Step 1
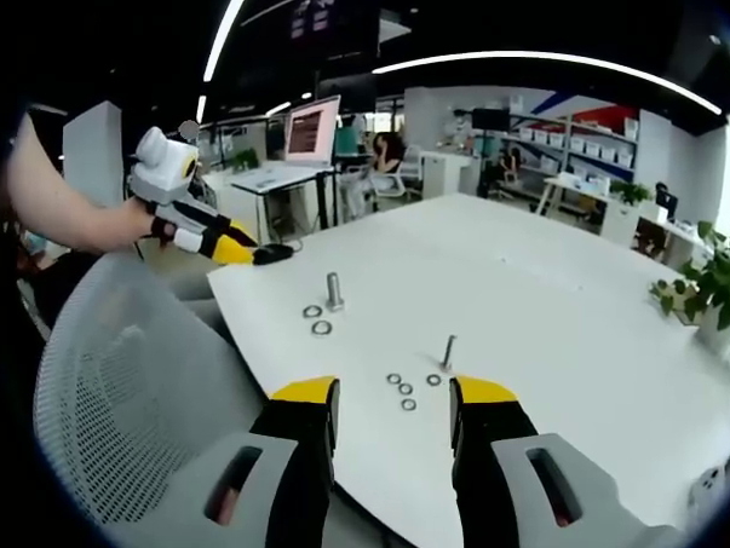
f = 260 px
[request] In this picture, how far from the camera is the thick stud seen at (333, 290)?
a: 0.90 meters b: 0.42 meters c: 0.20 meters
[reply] b
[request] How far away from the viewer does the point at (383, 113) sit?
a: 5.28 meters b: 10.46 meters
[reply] a
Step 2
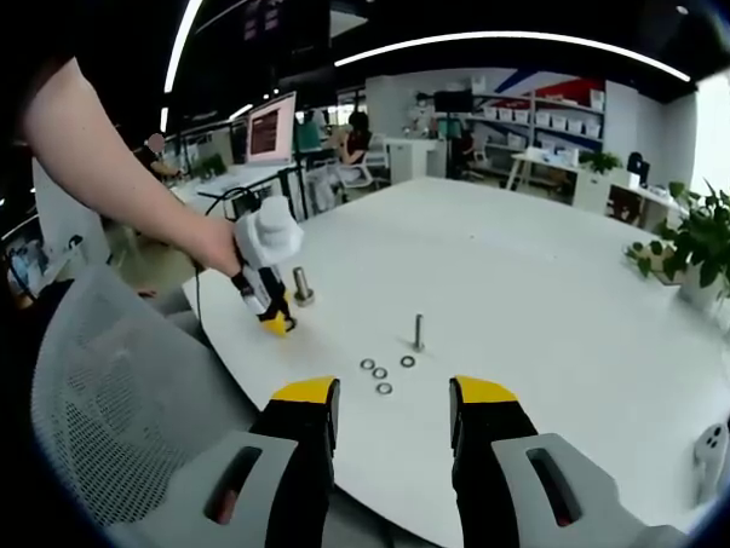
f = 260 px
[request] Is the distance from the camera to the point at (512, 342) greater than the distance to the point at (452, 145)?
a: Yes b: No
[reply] b
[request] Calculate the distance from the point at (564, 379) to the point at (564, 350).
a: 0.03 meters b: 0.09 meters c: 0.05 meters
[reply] c
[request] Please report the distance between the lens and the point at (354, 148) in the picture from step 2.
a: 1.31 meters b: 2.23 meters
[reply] b
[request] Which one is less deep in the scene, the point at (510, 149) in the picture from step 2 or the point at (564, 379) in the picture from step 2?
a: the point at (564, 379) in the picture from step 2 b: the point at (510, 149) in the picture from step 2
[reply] a
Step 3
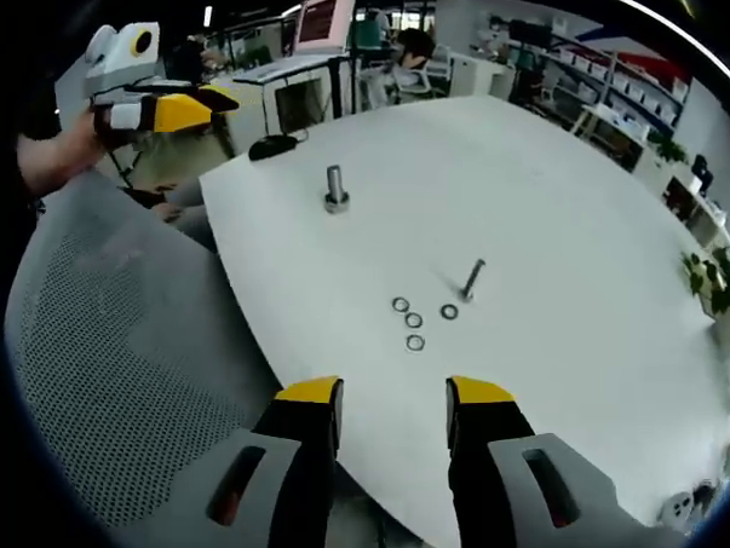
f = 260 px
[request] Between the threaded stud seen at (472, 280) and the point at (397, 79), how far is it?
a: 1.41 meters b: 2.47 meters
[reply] b
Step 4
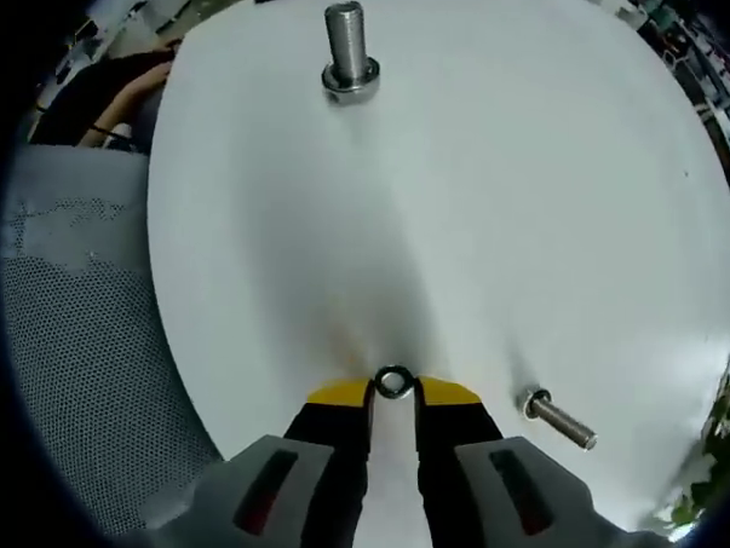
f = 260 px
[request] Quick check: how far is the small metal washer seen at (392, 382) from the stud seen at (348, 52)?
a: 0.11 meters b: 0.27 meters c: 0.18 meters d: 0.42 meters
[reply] c
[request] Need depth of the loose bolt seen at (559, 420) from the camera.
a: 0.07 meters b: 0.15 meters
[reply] a
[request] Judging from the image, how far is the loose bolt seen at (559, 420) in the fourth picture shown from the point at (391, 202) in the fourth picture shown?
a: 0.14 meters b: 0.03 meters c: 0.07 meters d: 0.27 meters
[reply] a
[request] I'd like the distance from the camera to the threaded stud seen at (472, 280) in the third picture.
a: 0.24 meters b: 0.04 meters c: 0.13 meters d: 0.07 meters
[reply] a
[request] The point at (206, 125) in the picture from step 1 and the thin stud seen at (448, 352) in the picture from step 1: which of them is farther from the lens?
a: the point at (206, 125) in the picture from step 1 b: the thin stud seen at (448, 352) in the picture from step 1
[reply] a
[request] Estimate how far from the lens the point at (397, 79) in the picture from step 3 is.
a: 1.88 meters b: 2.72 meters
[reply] a
